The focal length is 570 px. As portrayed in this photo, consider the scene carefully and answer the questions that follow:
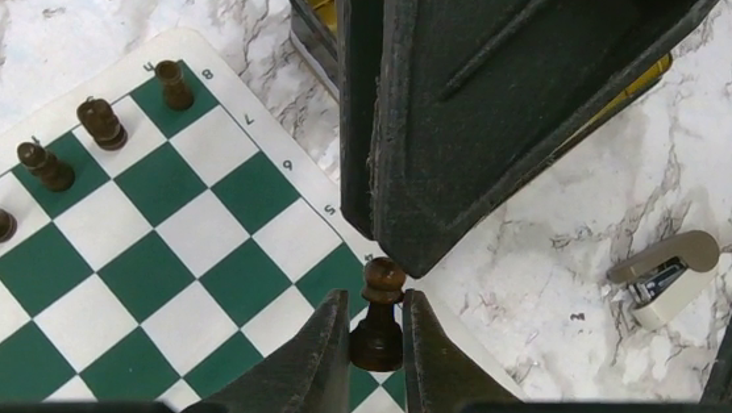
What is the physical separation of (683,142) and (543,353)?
18.4 centimetres

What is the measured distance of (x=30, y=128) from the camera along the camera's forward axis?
0.33m

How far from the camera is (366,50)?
14.3cm

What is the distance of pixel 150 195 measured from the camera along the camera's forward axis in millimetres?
325

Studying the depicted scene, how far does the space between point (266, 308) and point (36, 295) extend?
0.12 metres

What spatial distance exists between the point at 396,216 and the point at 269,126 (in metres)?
0.24

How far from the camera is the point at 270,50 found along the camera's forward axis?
362 mm

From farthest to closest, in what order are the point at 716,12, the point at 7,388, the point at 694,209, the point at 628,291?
the point at 716,12 → the point at 694,209 → the point at 628,291 → the point at 7,388

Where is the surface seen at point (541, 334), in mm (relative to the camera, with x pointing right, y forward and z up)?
(105, 330, -77)

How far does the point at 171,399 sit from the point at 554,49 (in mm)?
261

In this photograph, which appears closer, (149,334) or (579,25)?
(579,25)

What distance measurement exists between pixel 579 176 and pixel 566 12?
26.9 cm

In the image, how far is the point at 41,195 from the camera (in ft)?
1.04

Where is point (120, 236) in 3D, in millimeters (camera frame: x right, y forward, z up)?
(-132, 317, -16)

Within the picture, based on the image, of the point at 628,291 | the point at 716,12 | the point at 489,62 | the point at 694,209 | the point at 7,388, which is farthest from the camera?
the point at 716,12

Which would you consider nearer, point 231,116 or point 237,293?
point 237,293

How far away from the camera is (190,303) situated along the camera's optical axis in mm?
310

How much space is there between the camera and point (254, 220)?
1.076 ft

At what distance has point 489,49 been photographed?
0.11m

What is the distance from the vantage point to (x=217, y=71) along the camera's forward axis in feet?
1.16

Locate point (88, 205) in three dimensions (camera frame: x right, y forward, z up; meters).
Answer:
(-0.150, 0.320, 0.000)

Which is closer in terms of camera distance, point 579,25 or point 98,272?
point 579,25

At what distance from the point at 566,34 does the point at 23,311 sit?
0.978ft
